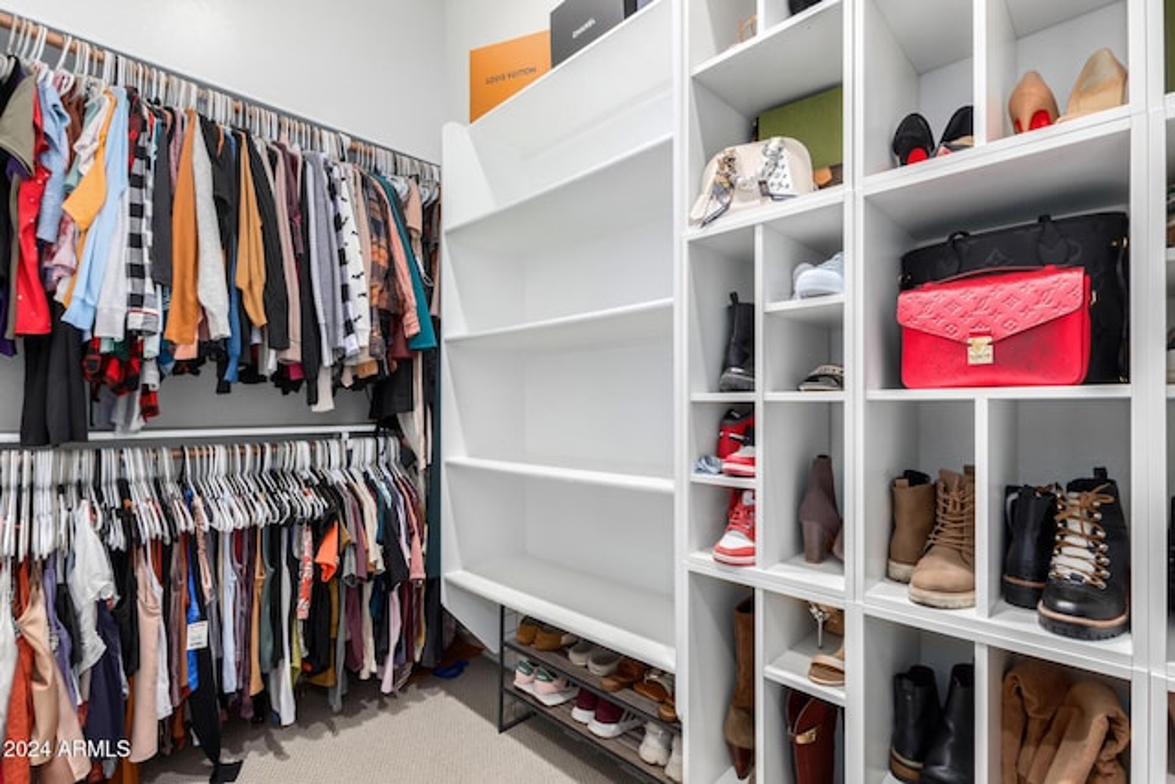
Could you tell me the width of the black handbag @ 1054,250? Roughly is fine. roughly 288 mm
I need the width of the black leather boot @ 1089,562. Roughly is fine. roughly 96 mm
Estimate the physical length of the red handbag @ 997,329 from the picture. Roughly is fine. roughly 249 mm
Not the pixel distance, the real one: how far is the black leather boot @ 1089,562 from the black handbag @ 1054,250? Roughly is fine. roughly 402 mm
